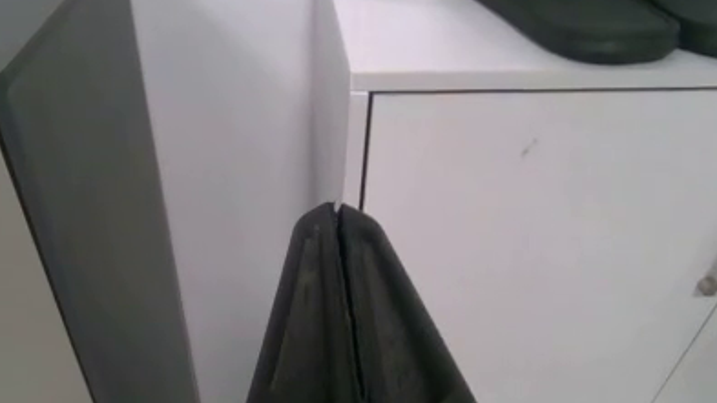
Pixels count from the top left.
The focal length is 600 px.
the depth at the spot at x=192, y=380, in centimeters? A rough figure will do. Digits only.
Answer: 73
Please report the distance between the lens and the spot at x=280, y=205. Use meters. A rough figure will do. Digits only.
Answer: 0.61
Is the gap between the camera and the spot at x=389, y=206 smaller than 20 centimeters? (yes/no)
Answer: No
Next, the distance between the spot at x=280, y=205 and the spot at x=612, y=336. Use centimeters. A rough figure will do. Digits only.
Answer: 33
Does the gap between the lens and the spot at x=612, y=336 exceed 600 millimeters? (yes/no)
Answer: No
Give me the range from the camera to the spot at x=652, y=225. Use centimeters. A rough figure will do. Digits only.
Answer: 34
